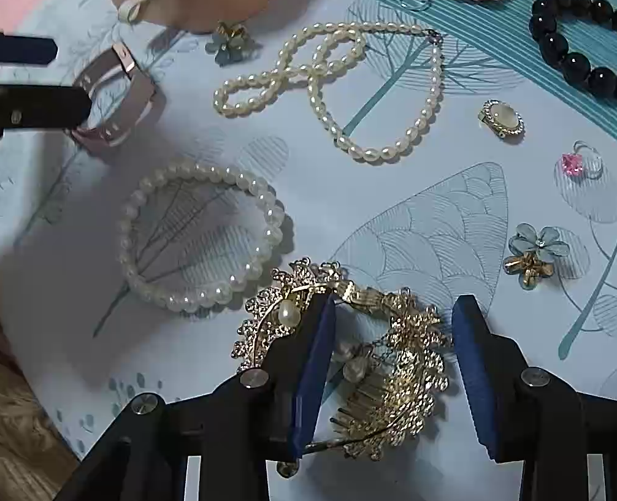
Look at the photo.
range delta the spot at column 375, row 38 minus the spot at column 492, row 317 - 0.06 m
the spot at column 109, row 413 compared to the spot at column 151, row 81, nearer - the spot at column 109, row 413
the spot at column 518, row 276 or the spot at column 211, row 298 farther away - the spot at column 211, row 298
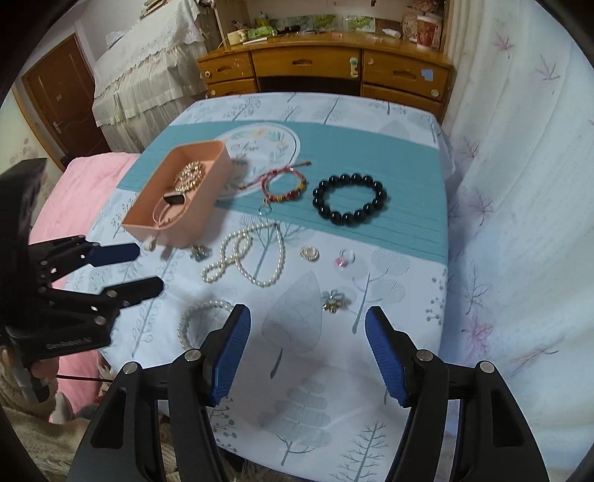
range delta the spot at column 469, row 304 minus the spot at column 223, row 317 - 0.11 m
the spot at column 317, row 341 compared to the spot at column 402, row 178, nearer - the spot at column 317, row 341
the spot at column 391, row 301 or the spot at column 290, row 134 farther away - the spot at column 290, row 134
